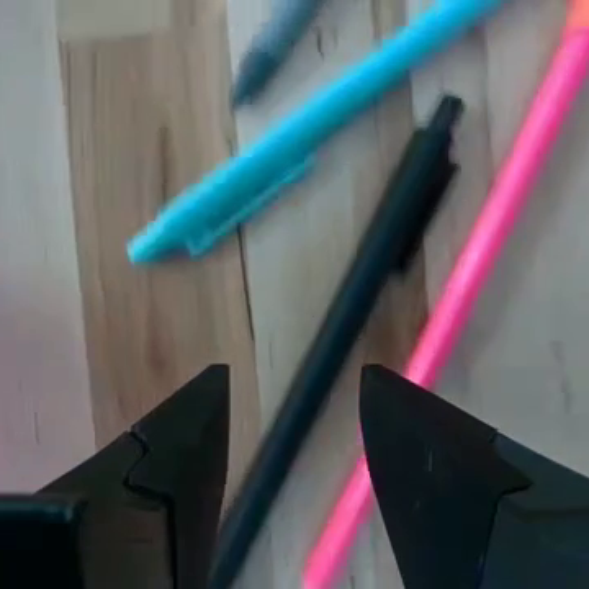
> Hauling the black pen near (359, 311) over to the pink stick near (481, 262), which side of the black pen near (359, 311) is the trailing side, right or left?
left
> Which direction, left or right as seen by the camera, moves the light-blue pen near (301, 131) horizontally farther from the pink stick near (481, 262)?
left
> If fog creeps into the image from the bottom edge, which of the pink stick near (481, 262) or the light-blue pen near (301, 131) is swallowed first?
the pink stick
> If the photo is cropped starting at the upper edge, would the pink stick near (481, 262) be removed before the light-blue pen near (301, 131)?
no
